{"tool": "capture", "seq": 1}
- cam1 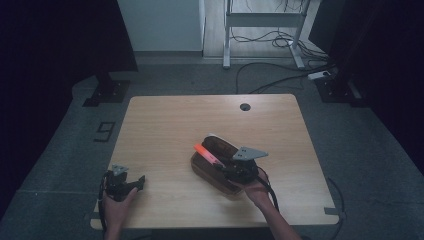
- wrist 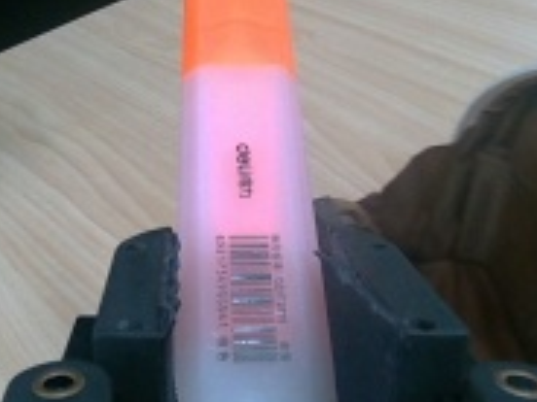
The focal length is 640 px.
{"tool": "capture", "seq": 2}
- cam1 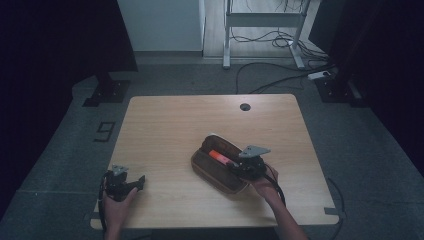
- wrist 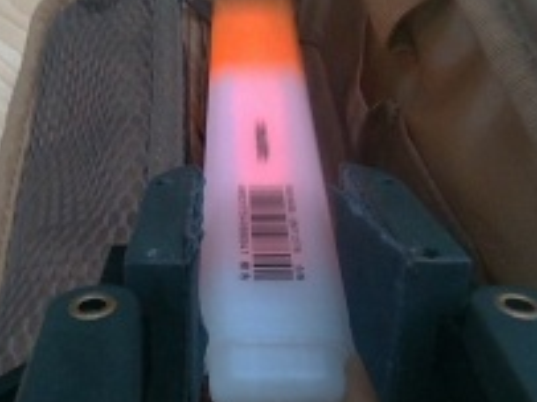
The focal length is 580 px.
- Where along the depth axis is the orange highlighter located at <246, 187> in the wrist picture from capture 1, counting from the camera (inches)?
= 3.8
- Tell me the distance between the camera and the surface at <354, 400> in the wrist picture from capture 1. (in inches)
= 3.2
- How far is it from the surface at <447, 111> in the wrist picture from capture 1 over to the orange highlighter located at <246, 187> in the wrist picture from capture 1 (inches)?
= 11.3
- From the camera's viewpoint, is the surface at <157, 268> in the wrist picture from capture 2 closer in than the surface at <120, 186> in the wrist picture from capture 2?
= Yes
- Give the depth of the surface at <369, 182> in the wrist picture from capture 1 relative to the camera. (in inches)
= 12.6
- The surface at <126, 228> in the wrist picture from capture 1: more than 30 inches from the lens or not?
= No
